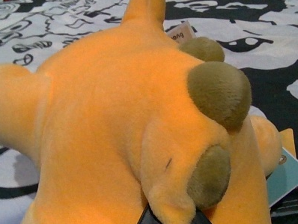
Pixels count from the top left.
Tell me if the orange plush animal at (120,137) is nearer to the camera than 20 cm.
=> yes
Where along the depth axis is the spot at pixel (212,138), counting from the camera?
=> It's about 8.2 cm away.
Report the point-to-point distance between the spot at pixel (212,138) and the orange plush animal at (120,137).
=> Approximately 3.4 cm.
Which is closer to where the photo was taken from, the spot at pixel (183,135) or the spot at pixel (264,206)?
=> The nearer one is the spot at pixel (183,135).
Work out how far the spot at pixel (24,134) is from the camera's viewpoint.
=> Maybe 15.7 cm.
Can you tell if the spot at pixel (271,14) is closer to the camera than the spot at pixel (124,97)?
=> no
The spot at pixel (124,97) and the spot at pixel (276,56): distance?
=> Around 38.8 cm.
